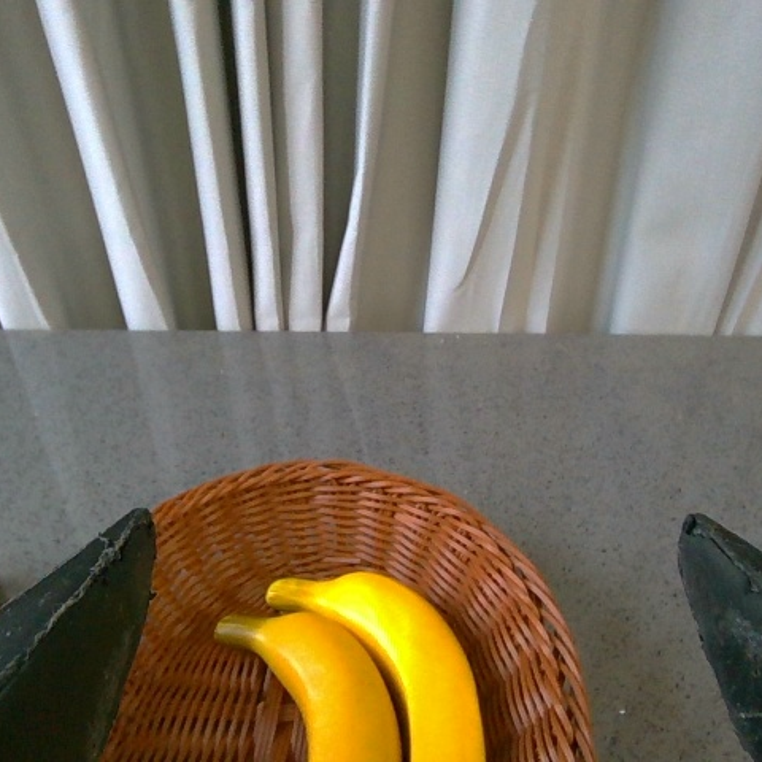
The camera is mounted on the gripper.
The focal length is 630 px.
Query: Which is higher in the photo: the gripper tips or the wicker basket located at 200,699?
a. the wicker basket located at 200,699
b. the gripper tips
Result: b
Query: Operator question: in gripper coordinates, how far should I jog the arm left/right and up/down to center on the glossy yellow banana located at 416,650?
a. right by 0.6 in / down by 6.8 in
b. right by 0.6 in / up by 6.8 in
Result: a
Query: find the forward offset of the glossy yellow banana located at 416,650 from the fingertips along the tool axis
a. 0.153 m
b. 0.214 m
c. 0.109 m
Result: c
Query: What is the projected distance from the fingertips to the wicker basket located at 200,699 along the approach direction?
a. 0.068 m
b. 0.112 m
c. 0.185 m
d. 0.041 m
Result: b
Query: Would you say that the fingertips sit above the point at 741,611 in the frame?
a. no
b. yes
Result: b
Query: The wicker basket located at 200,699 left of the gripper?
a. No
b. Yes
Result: b
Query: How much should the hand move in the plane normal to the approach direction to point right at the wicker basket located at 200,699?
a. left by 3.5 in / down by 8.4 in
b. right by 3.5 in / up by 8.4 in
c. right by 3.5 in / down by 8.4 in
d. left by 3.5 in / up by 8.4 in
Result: a
